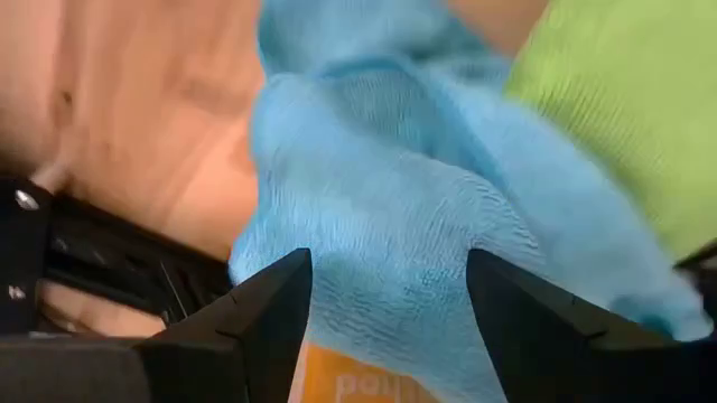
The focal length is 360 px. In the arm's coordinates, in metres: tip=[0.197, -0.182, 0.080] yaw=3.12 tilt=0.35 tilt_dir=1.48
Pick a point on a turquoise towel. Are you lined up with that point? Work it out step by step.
Turquoise towel: at (381, 224)
Going straight down, the gripper lands at: (393, 258)
Offset right in the image ≈ -0.004 m
Offset up in the image ≈ 0.008 m
Image right, in the arm's axes = (cos(yaw), sin(yaw)) = (cos(3.12), sin(3.12)) = (-1.000, 0.022)
Image up, in the arm's axes = (-sin(yaw), cos(yaw)) = (-0.022, -1.000)
Move = offset right × image right + offset up × image up = -0.004 × (-1.000, 0.022) + 0.008 × (-0.022, -1.000) = (0.004, -0.008) m
Goal = tip + move = (0.197, -0.182) + (0.004, -0.008) = (0.201, -0.190) m
Distance to move = √(0.004² + (-0.008)²) = 0.009 m
Lined up (within 0.02 m)? 0.009 < 0.02, so yes
